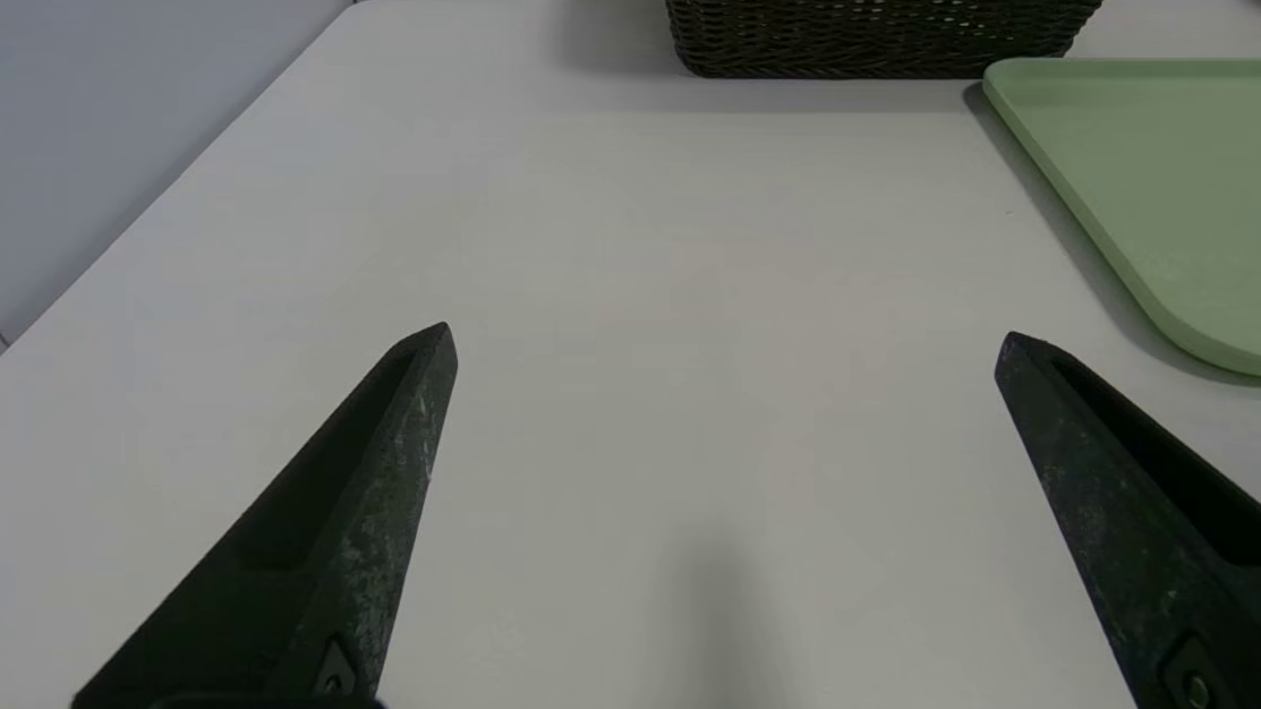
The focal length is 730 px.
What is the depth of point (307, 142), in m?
0.391
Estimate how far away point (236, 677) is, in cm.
6.3
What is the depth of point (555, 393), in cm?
25.0
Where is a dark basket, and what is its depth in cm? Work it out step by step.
Location: (884, 19)
Edges: (669, 18), (1088, 18)
Span in the image = 1088 - 669 = 419 px
True span ≈ 24.0 cm
Depth = focal length × true span / span in the image = 730 × 24.0 / 419 = 41.8 cm
